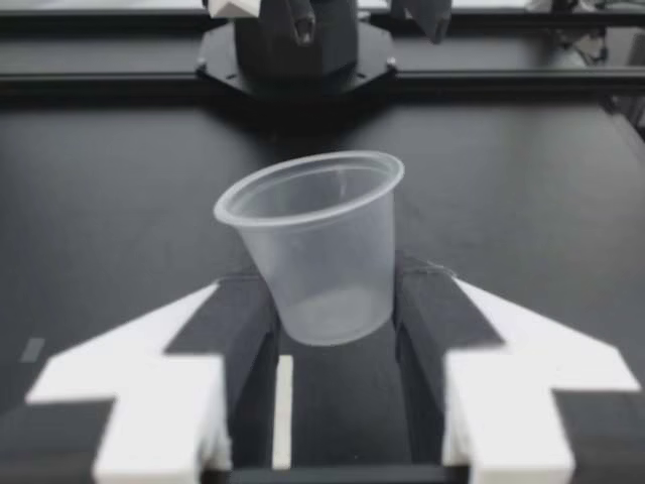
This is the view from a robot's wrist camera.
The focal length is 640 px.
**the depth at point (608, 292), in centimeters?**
Approx. 42.5 centimeters.

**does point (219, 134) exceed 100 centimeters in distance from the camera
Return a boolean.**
False

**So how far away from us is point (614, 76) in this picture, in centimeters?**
Approx. 63.2 centimeters.

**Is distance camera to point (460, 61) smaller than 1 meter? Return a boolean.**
True

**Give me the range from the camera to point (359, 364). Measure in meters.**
Approx. 0.384 meters.

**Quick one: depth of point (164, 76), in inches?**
Approx. 24.5 inches.

